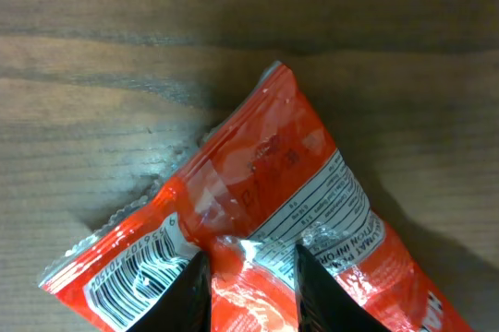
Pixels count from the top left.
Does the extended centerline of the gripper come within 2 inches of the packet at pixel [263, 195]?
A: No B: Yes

B

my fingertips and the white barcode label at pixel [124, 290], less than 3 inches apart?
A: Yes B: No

A

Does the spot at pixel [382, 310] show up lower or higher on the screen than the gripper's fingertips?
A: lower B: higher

A

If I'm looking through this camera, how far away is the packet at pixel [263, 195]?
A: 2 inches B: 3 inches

B

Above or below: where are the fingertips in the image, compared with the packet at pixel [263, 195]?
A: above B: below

B

